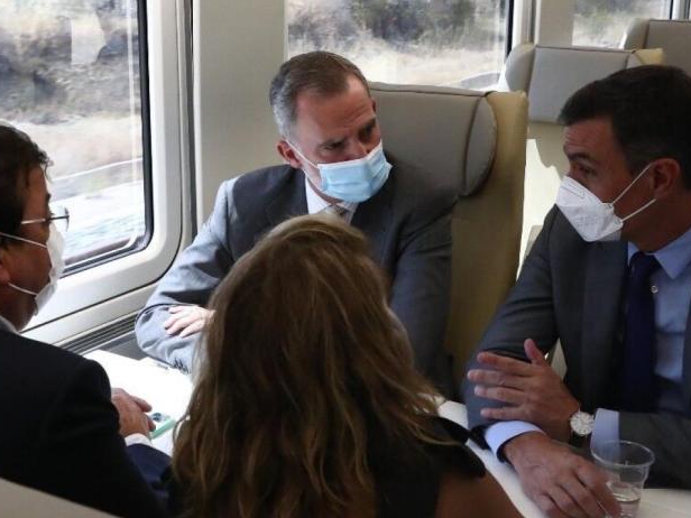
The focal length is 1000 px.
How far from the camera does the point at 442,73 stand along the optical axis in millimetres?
4213

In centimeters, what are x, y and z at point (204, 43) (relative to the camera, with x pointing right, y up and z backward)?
(-38, 58, -266)

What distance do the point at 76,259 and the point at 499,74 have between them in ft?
8.53

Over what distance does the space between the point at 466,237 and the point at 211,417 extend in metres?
1.48

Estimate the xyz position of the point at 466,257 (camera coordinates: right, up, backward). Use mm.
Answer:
(301, 4, -2526)

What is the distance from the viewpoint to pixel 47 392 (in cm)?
118

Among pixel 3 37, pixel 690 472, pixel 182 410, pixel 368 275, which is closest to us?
pixel 368 275

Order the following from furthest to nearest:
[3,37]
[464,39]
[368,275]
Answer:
[464,39] > [3,37] > [368,275]

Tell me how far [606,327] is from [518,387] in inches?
10.0

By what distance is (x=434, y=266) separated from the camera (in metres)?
2.30

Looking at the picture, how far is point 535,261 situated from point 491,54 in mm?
2653

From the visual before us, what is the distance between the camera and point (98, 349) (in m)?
2.59

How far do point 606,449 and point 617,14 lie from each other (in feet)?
15.0

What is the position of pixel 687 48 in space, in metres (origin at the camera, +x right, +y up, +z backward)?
(1.64, 1.01, -4.88)

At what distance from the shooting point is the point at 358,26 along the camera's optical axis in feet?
11.8

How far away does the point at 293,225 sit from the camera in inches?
45.2

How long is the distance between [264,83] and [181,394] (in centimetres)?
121

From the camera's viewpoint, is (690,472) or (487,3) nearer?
(690,472)

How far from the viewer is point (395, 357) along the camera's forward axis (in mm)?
1130

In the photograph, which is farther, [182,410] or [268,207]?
[268,207]

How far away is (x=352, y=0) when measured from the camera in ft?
11.5

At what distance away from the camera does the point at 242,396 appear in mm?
1100

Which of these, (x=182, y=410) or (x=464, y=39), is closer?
(x=182, y=410)
